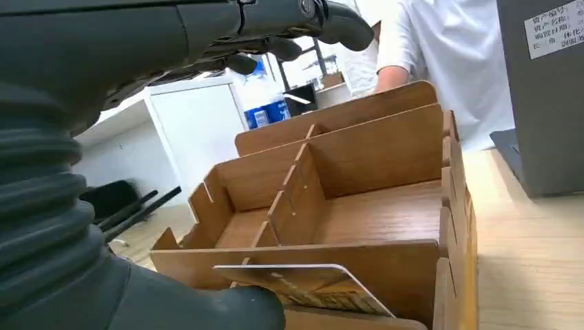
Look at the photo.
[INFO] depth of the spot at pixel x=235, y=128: 59.4 cm
